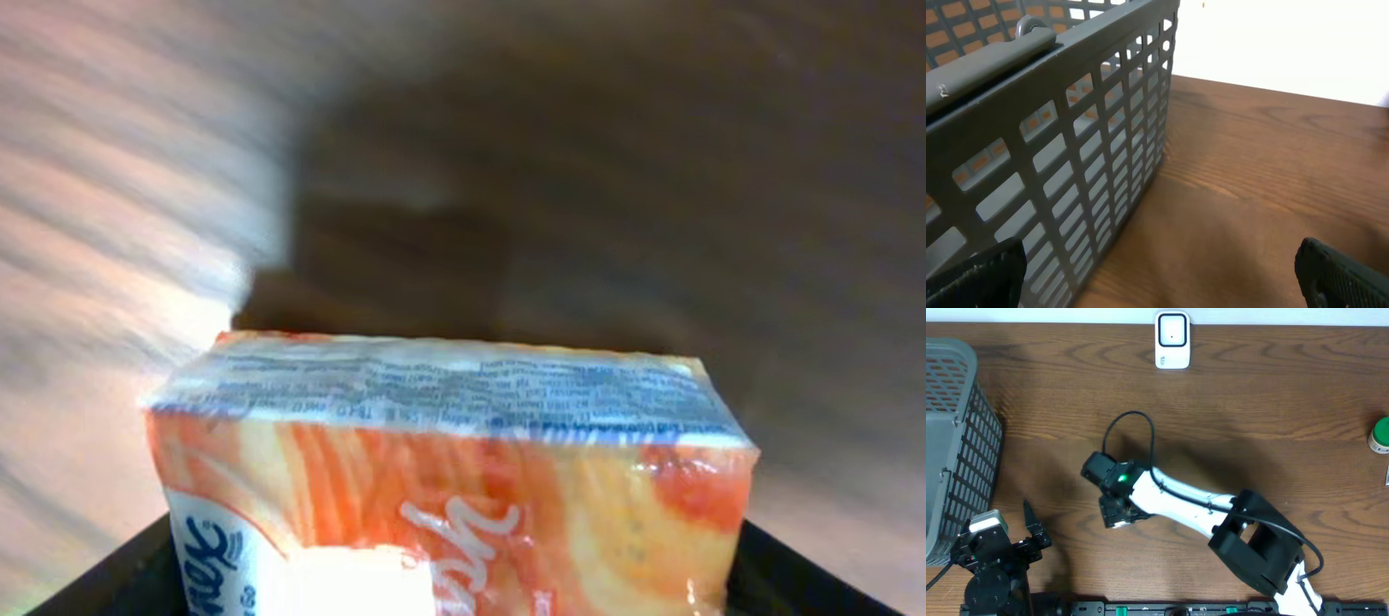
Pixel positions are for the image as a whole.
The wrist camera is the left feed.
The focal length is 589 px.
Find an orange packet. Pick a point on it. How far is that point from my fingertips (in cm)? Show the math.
Where the fingertips would meet: pixel (423, 537), depth ≈ 9.5 cm
Orange packet: pixel (450, 454), depth ≈ 6.2 cm
Ahead = object depth - fingertip depth = 6.2 - 9.5 = -3.3 cm
Right of the fingertips ≈ 0.3 cm
Down from the fingertips ≈ -2.1 cm
Straight-line distance = √(ahead² + right² + down²) = √((-3.3)² + 0.3² + (-2.1)²) = 3.9 cm
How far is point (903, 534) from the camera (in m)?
0.10
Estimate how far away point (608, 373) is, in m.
0.08
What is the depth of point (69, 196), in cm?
9.1
